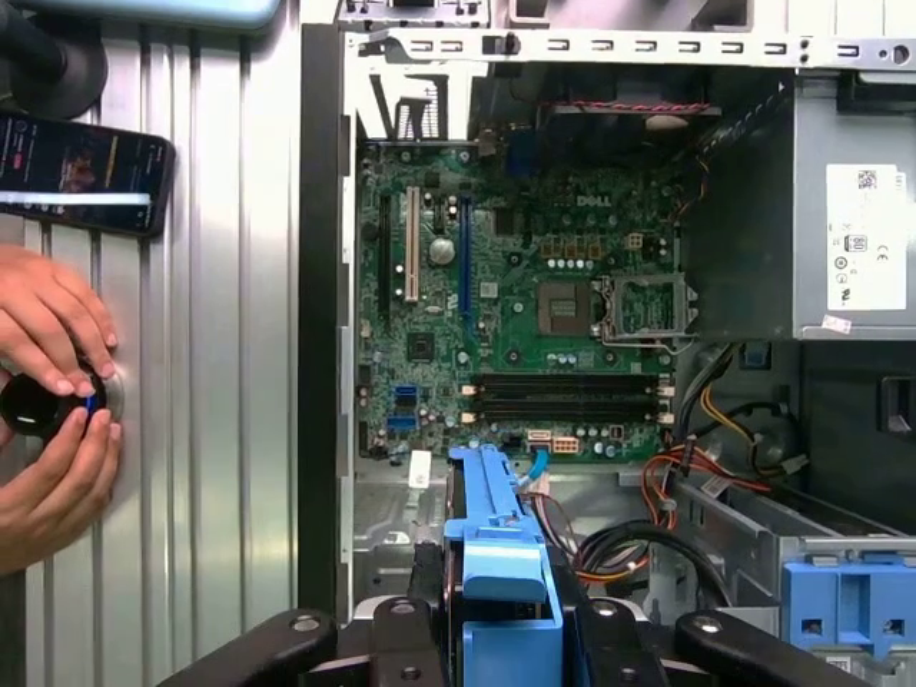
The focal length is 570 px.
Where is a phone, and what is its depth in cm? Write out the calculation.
Pixel: (49, 156)
Opposite edges: (73, 225), (90, 124)
Apparent size = sqrt((90 - 73)**2 + (225 - 124)**2) = 102 px
Real size ~ 8.0 cm
Distance from the camera = focal length * real size / apparent size = 570 * 8.0 / 102 = 44.7 cm
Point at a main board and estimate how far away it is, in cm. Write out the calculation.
Pixel: (523, 296)
Opposite edges: (522, 452), (524, 164)
Apparent size = sqrt((524 - 522)**2 + (452 - 164)**2) = 288 px
Real size ~ 22.0 cm
Distance from the camera = focal length * real size / apparent size = 570 * 22.0 / 288 = 43.5 cm
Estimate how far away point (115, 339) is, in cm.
44.9
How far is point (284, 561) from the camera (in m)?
0.457
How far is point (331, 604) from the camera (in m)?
0.281
